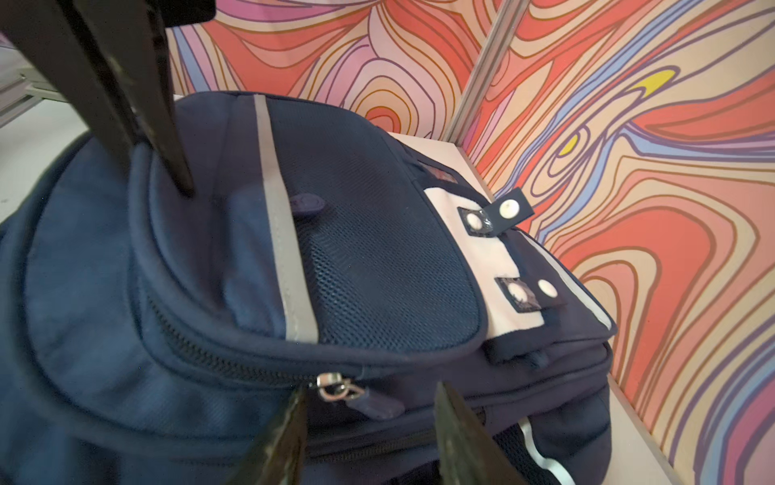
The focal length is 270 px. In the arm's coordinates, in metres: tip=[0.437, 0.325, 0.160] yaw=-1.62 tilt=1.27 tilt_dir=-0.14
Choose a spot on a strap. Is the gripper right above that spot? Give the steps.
Strap: at (297, 305)
Going straight down, the gripper lands at: (369, 396)
Offset right in the image ≈ -0.029 m
Offset up in the image ≈ 0.018 m
Image right, in the arm's axes = (cos(yaw), sin(yaw)) = (cos(-1.62), sin(-1.62)) = (-0.049, -0.999)
Image up, in the arm's axes = (-sin(yaw), cos(yaw)) = (0.999, -0.049)
Move = offset right × image right + offset up × image up = -0.029 × (-0.049, -0.999) + 0.018 × (0.999, -0.049) = (0.019, 0.028) m
Goal = tip + move = (0.437, 0.325) + (0.019, 0.028) = (0.456, 0.353) m
Distance to move = √(0.019² + 0.028²) = 0.034 m
Lined up (within 0.02 m)? 0.034 ≥ 0.02, so no
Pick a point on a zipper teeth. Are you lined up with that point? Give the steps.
Zipper teeth: at (278, 378)
Going straight down, the gripper lands at: (369, 396)
Offset right in the image ≈ -0.031 m
Offset up in the image ≈ 0.000 m
Image right, in the arm's axes = (cos(yaw), sin(yaw)) = (cos(-1.62), sin(-1.62)) = (-0.049, -0.999)
Image up, in the arm's axes = (-sin(yaw), cos(yaw)) = (0.999, -0.049)
Move = offset right × image right + offset up × image up = -0.031 × (-0.049, -0.999) + 0.000 × (0.999, -0.049) = (0.002, 0.031) m
Goal = tip + move = (0.437, 0.325) + (0.002, 0.031) = (0.439, 0.356) m
Distance to move = √(0.002² + 0.031²) = 0.031 m
Lined up (within 0.02 m)? 0.031 ≥ 0.02, so no
